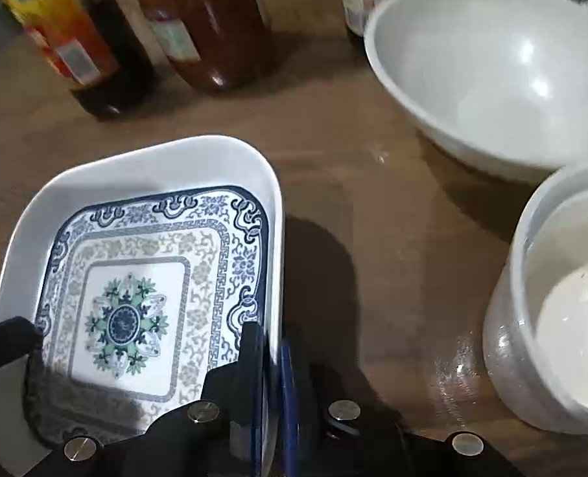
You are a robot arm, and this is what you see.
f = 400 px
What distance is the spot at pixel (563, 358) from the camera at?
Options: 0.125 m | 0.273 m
0.125 m
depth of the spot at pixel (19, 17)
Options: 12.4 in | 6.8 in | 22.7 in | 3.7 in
6.8 in
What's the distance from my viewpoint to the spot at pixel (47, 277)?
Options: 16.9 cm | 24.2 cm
16.9 cm
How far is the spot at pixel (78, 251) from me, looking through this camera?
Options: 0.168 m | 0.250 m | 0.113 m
0.168 m
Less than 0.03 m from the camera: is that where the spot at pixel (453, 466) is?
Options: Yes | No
No
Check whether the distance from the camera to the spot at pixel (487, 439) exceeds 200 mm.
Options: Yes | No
No
